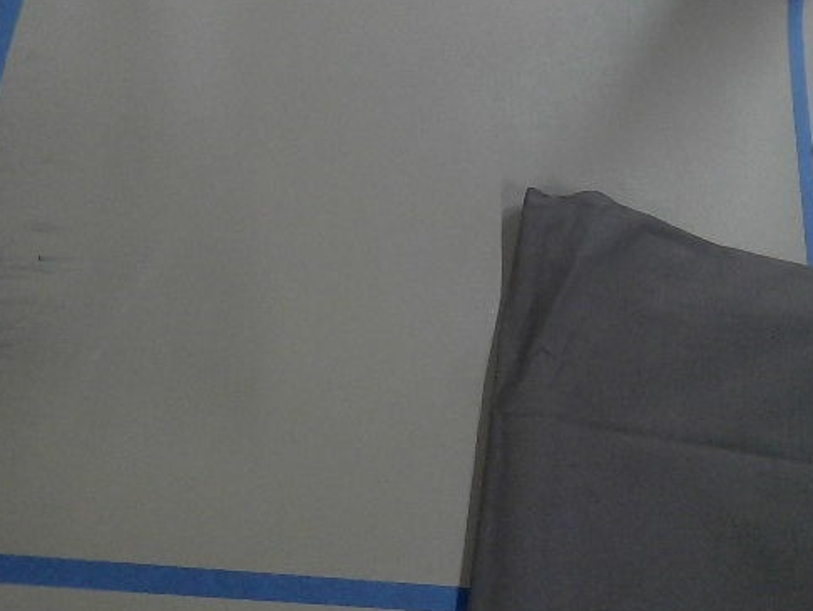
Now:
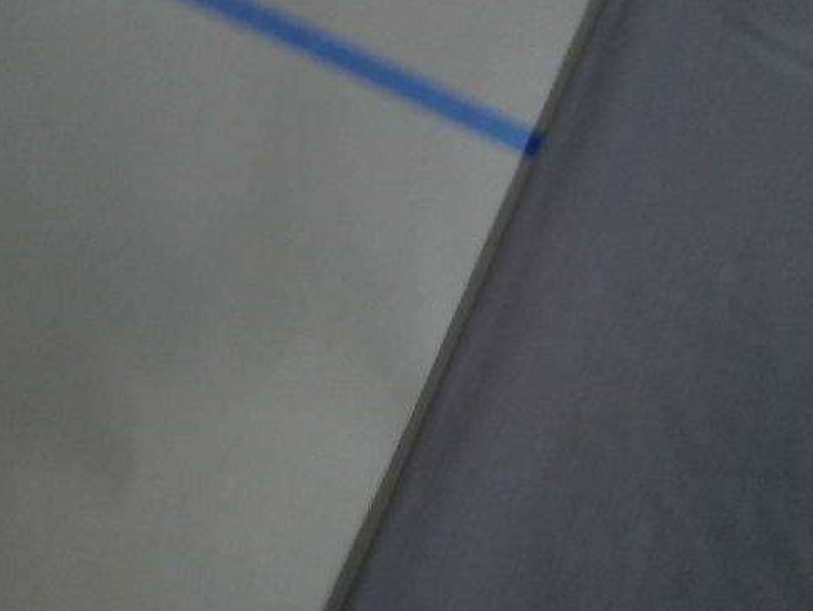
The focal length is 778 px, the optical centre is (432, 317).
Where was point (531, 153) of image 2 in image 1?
[461, 610]
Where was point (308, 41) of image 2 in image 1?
[259, 589]
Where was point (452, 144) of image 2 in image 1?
out of view
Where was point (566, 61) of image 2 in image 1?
[470, 518]
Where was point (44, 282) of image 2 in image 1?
out of view
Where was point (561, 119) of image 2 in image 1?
[480, 574]
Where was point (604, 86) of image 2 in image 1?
[507, 530]
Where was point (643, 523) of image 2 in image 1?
out of view
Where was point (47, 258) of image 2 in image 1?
out of view
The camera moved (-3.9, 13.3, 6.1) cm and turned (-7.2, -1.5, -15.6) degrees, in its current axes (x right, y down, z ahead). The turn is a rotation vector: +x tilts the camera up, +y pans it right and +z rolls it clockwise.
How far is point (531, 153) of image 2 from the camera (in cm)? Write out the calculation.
Same point in image 1: (461, 610)
Lens distortion: small
Without the rotation = (461, 610) rotated by (7.2, 1.5, 15.6) degrees = (416, 504)
Shift in y = 504 - 153 = 351 px
Pixels from centre = 504 - 317 = 187 px
Depth = (focal length * move down - pixels from centre * move ahead) / shift = (778 * 13.3 - 187 * 6.1) / 351 = (10347.4 - 1140.7) / 351 = 9206.7 / 351 = 26.2 cm
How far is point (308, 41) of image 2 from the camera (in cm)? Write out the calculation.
Same point in image 1: (259, 589)
Lens distortion: small
Without the rotation = (259, 589) rotated by (7.2, 1.5, 15.6) degrees = (234, 432)
Shift in y = 432 - 41 = 391 px
Pixels from centre = 432 - 317 = 115 px
Depth = (focal length * move down - pixels from centre * move ahead) / shift = (778 * 13.3 - 115 * 6.1) / 391 = (10347.4 - 701.5) / 391 = 9645.9 / 391 = 24.7 cm
